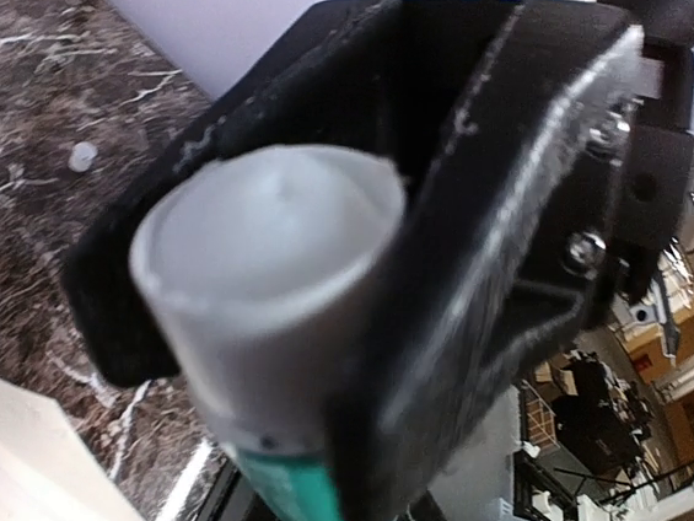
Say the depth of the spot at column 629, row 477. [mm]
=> 2939 mm
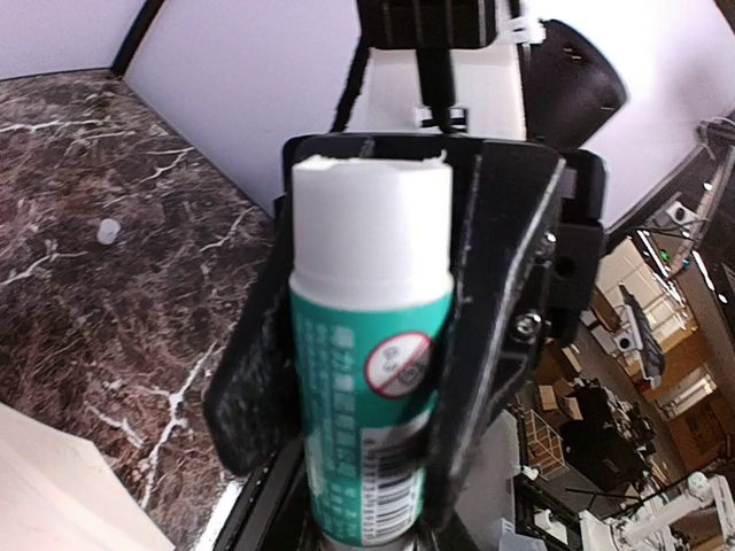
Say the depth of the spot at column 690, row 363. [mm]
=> 4000 mm
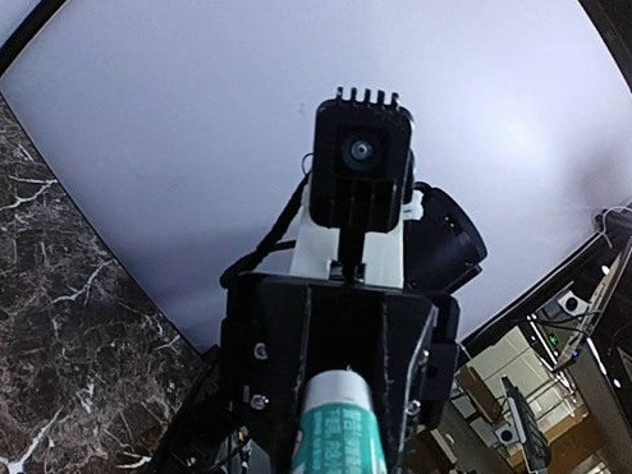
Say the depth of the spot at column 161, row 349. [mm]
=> 633 mm
